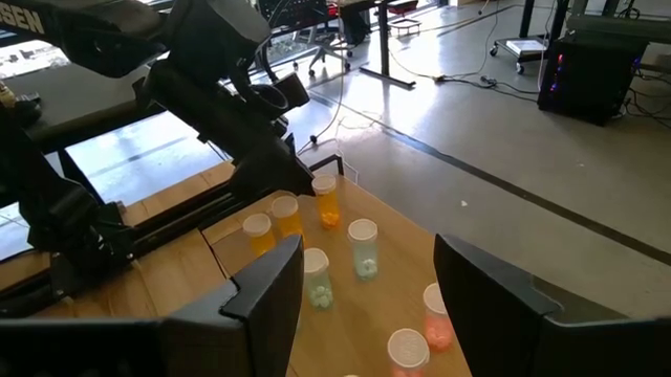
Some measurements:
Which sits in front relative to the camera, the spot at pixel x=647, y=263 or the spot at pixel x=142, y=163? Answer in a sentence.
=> It looks like the spot at pixel x=647, y=263 is nearer.
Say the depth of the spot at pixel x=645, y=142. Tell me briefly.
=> About 2.1 metres from the camera.
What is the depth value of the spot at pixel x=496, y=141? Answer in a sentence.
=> The spot at pixel x=496, y=141 sits about 2.2 metres away.
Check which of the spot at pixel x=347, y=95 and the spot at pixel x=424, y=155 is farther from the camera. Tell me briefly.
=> The spot at pixel x=347, y=95.
